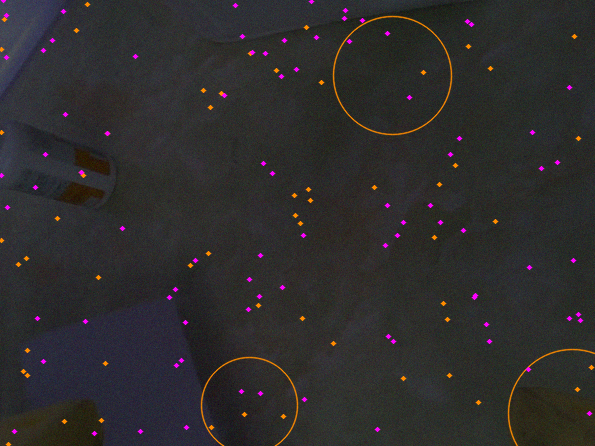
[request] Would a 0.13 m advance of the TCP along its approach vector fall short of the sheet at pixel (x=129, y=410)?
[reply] No
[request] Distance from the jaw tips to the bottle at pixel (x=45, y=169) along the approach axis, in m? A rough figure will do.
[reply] Roughly 0.23 m ahead of the tips.
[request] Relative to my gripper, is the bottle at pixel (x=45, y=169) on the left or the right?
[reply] The answer is left.
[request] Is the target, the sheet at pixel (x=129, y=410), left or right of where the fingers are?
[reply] Should be left.
